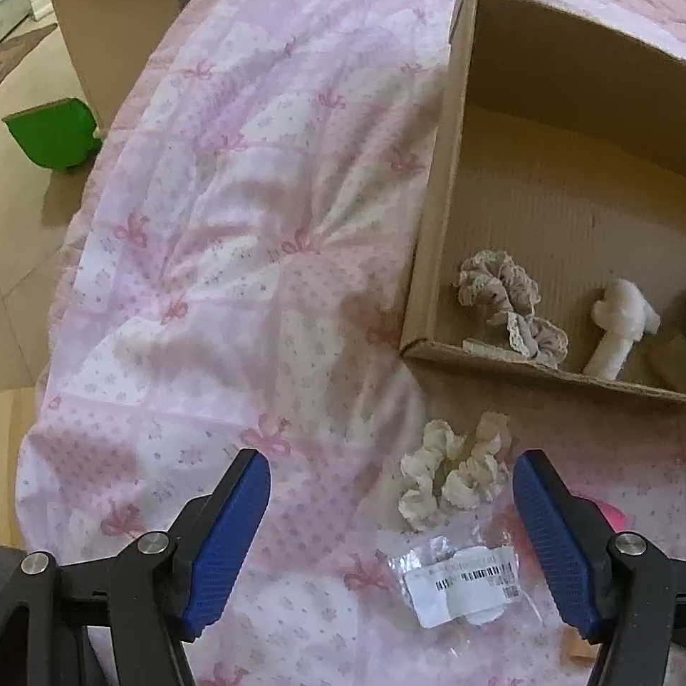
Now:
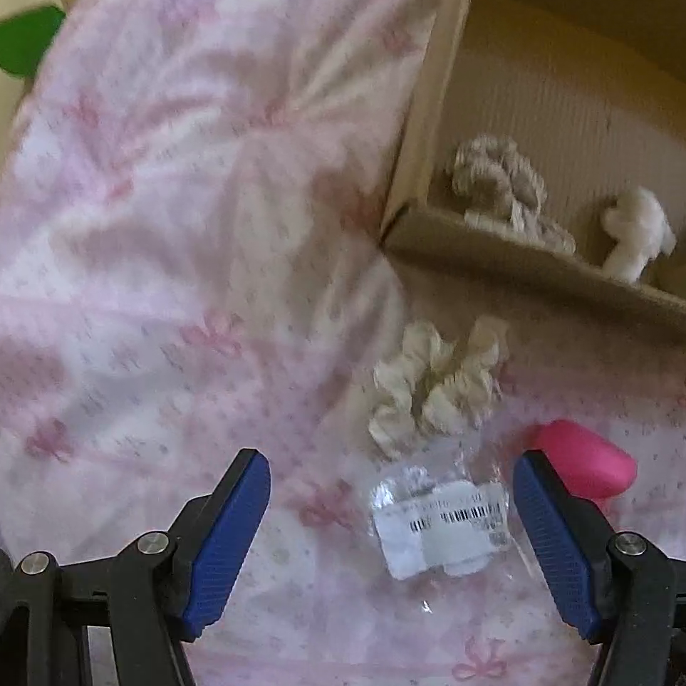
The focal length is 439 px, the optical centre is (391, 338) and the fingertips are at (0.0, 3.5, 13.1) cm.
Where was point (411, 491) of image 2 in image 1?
[436, 557]
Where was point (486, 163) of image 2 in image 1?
[486, 278]
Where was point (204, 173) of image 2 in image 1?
[248, 298]
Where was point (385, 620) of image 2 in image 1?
[417, 665]
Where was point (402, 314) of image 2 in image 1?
[422, 414]
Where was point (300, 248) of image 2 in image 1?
[335, 364]
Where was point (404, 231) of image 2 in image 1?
[419, 351]
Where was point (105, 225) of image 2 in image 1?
[166, 342]
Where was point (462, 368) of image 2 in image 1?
[472, 456]
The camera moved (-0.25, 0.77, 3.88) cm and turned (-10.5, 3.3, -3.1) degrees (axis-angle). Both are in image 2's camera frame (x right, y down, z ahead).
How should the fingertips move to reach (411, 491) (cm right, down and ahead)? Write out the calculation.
Same point in image 1: (436, 557)
Lens distortion: too large to triangulate
Depth by eye ≈ 16.9 cm
Right of the camera ≈ 0.8 cm
Down from the camera ≈ 6.1 cm
Offset = (right, down, depth) - fingertips = (0.8, 6.1, 16.9) - (0.0, 3.5, 13.1) = (0.8, 2.6, 3.8) cm
Between the fingers? no
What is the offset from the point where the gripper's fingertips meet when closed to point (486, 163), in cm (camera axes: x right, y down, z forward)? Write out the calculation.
Same point in image 1: (486, 278)
Lens distortion: too large to triangulate
Depth by eye ≈ 18.2 cm
Right of the camera ≈ 4.3 cm
Down from the camera ≈ -7.8 cm
Offset = (right, down, depth) - fingertips = (4.3, -7.8, 18.2) - (0.0, 3.5, 13.1) = (4.3, -11.3, 5.1) cm
Between the fingers? no
